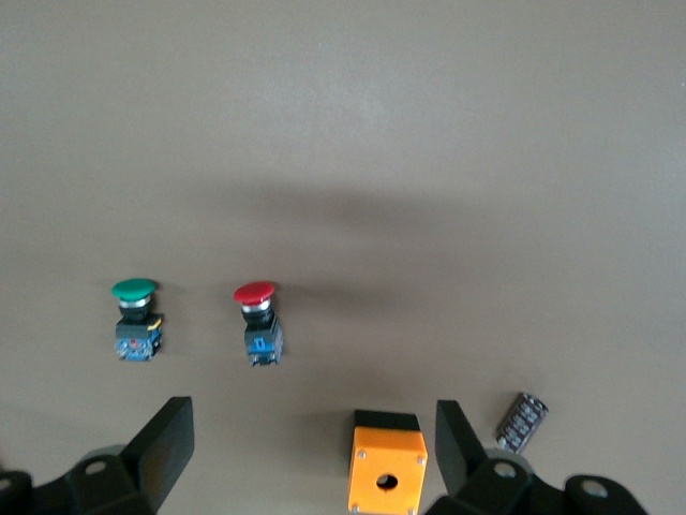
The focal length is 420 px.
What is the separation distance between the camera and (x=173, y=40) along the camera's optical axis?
1.195ft

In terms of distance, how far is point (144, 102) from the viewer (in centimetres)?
37.8

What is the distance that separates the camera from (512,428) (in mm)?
449

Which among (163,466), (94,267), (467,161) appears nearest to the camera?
(163,466)

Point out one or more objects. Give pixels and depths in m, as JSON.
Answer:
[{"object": "small dark cylinder", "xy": [522, 421], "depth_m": 0.444}]

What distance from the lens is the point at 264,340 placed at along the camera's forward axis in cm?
40.3

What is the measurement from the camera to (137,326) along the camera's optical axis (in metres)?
0.407

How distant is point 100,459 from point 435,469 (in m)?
0.454

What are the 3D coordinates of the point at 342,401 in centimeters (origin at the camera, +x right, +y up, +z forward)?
(-0.4, -15.9, 46.1)

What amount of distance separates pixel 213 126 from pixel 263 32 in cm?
9.3

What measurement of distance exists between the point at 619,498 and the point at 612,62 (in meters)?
0.402

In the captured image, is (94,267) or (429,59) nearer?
(429,59)

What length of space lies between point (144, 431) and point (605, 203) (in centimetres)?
43.4

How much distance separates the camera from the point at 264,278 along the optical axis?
42.3 centimetres

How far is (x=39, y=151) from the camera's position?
0.389 metres

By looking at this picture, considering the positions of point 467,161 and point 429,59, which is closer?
point 429,59

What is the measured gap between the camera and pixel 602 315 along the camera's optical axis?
434 millimetres

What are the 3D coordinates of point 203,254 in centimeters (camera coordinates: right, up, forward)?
(-14.3, 0.4, 41.7)
